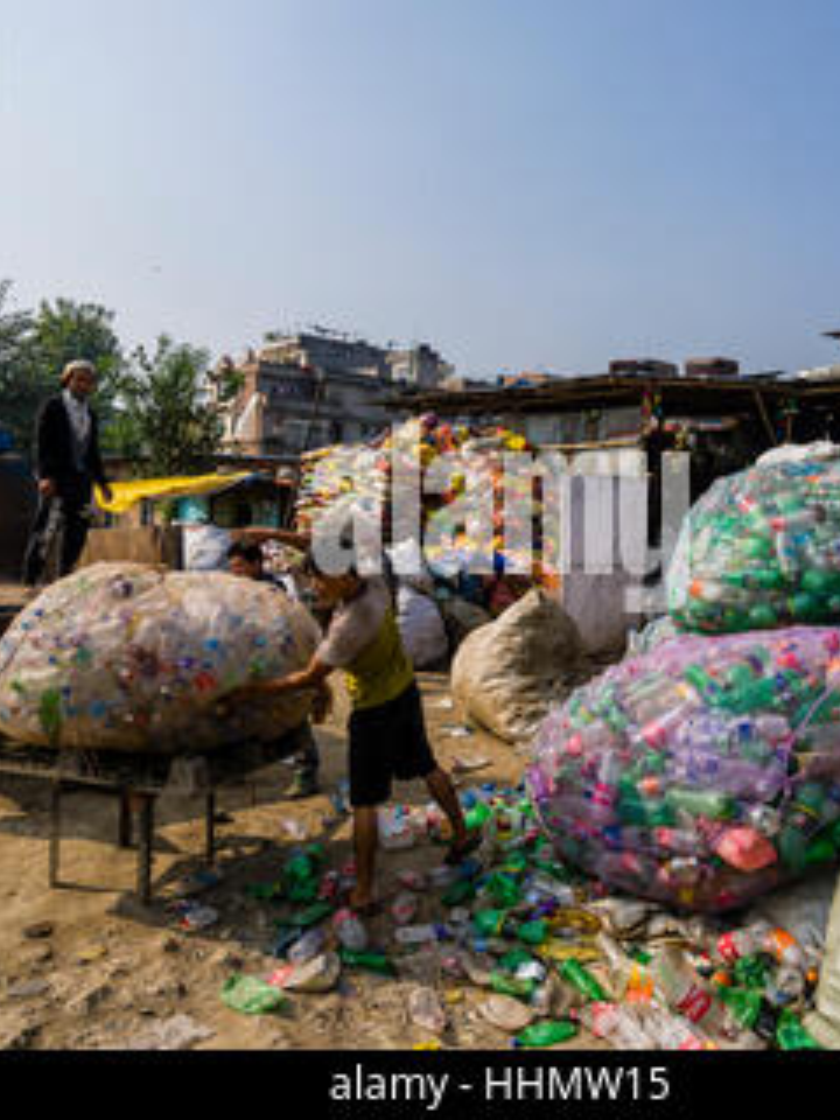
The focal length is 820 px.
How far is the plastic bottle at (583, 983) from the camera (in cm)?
258.0
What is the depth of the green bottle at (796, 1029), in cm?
225.4
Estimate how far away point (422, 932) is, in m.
2.890
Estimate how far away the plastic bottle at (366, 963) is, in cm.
272.9
